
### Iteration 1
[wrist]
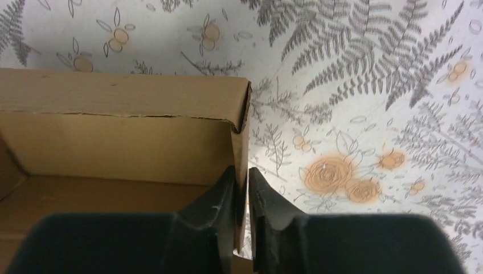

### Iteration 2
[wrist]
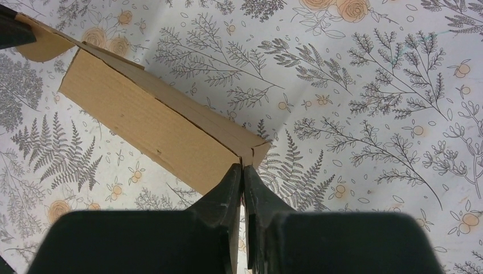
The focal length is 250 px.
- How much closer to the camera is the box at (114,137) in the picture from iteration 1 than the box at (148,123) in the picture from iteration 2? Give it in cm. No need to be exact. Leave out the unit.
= 3
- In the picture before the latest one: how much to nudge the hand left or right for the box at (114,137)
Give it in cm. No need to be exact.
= 9 to the left
